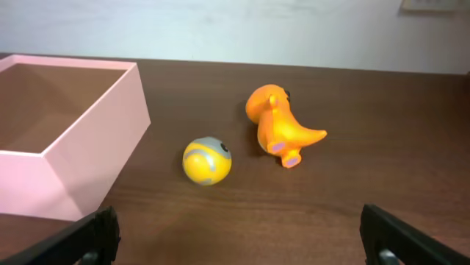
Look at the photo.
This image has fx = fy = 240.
### What lateral correction lines the TCP up with the yellow ball?
Best guess: 3.2 cm left.

### Does the orange dinosaur lie left or right of the jaws?
Hmm, right.

### How much more must the gripper move forward for its fingers to be level with the yellow ball?
Something like 17.0 cm.

